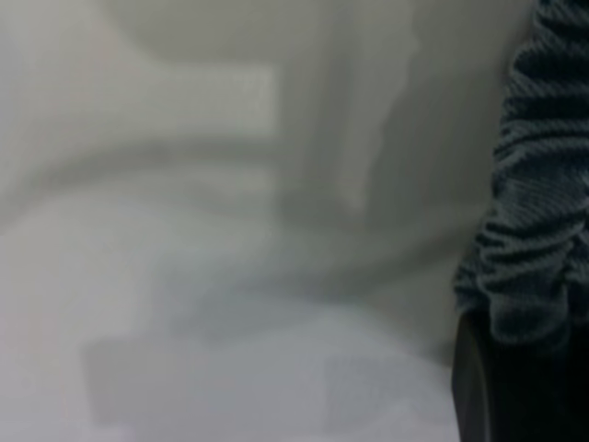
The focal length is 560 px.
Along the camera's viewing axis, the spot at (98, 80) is 17.6 cm out.
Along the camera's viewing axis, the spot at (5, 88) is 17.4 cm out.
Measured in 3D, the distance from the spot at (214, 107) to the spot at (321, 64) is 3.7 cm.
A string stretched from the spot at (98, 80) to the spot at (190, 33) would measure 3.2 cm.
